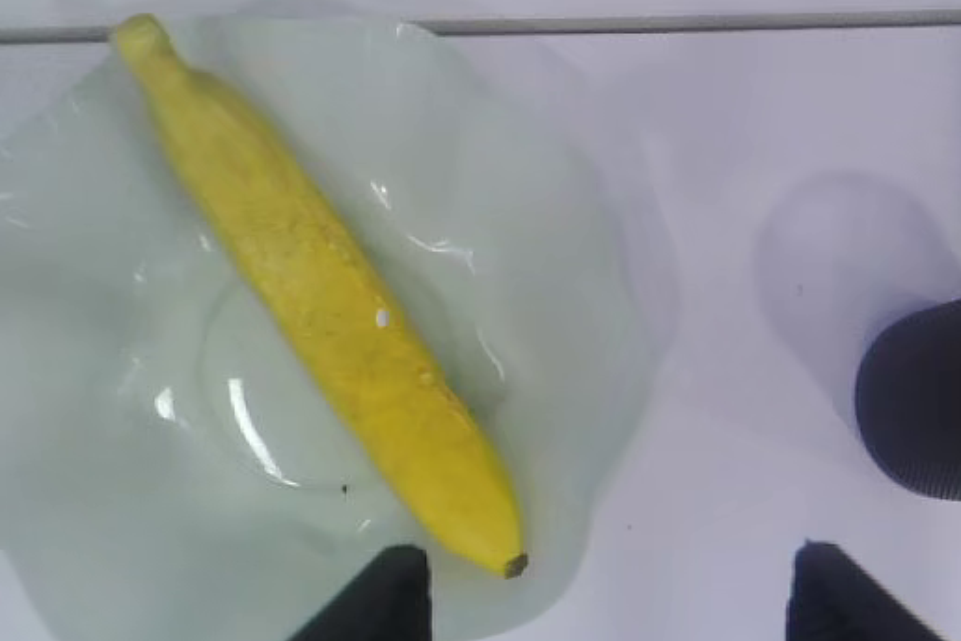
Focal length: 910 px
Query: Is 'go right' good advice for getting the gripper to the banana, judging by the camera view?
Result: no
Query: If air were blown at the plate seen at <190, 502> from the outside inward toward the photo's middle, which way would the plate seen at <190, 502> be pushed, left or right?
Result: right
Query: Measuring the banana's sideways offset from the gripper along the camera's right-to-left axis, is it positive or negative?
Result: positive
Query: To blur out the part of the plate seen at <190, 502> for privacy, which half of the image can stay sharp, left or right?
Result: right
